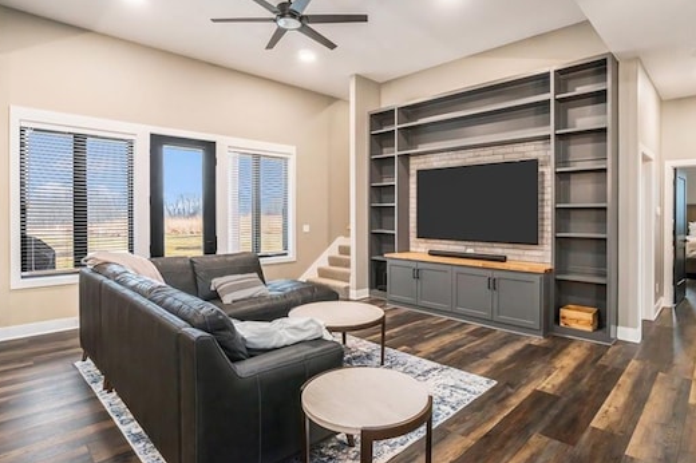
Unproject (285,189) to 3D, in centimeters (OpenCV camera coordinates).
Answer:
(-103, -72, 668)

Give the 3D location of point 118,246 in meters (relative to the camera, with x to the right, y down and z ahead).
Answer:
(-2.82, 0.19, 5.06)

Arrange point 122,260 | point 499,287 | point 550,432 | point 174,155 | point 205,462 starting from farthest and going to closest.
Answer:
point 174,155
point 499,287
point 122,260
point 550,432
point 205,462

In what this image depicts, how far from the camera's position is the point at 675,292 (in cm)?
533

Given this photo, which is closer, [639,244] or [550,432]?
[550,432]

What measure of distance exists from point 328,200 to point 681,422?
18.8ft

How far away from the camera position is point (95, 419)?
105 inches

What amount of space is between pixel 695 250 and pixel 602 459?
758 cm

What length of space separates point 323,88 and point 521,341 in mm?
5076

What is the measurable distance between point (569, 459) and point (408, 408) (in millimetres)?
1196

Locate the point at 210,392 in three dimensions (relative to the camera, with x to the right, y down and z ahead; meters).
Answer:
(-0.55, 0.65, 1.64)

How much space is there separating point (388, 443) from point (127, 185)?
14.8ft

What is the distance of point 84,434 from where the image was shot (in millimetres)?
2501

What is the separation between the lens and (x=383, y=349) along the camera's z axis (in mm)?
3440

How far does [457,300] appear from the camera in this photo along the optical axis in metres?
4.77

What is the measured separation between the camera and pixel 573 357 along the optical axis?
3517 millimetres

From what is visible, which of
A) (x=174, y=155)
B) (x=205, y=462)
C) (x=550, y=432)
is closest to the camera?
(x=205, y=462)

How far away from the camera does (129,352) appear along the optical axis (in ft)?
7.63

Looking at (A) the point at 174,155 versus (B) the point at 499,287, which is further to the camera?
(A) the point at 174,155

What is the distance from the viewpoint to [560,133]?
13.7ft

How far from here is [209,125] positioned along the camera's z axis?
18.9 feet

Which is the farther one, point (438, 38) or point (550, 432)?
point (438, 38)

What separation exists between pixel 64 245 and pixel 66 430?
9.36 feet
